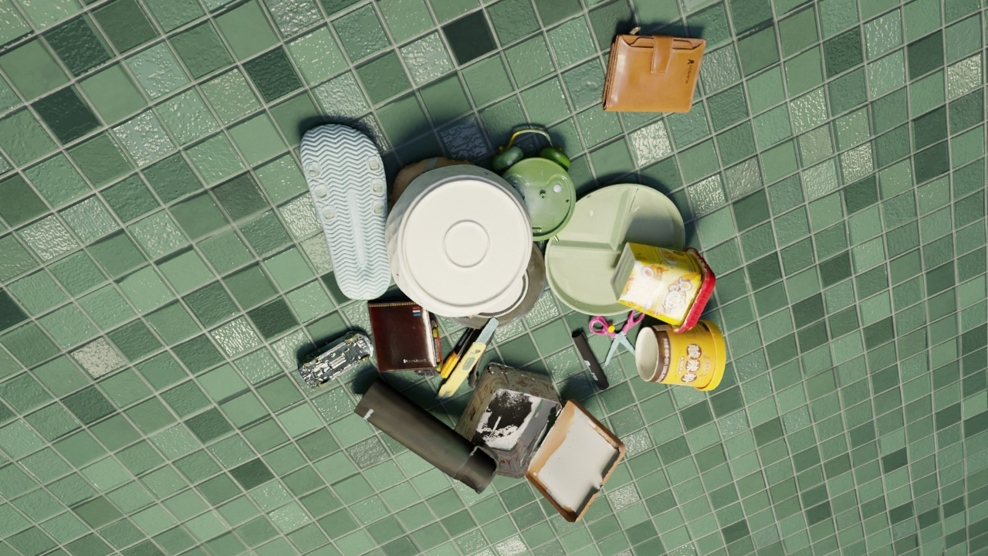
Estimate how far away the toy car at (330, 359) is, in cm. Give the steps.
Opposite edges: (302, 378), (369, 339)
Physical size: about 12.2 cm
Apparent size = sqrt((369 - 302)^2 + (378 - 339)^2) = 78 px
Focal length: about 710 px
Depth = focal length * physical size / apparent size = 710 * 12.2 / 78 = 111.1 cm
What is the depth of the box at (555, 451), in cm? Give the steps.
Opposite edges: (474, 388), (608, 478)
Physical size: about 27.4 cm
Apparent size = sqrt((608 - 474)^2 + (478 - 388)^2) = 161 px
Depth = focal length * physical size / apparent size = 710 * 27.4 / 161 = 120.8 cm
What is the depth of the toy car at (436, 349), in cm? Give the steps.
Opposite edges: (434, 315), (418, 375)
Physical size: about 9.9 cm
Apparent size = sqrt((434 - 418)^2 + (375 - 315)^2) = 62 px
Depth = focal length * physical size / apparent size = 710 * 9.9 / 62 = 113.4 cm
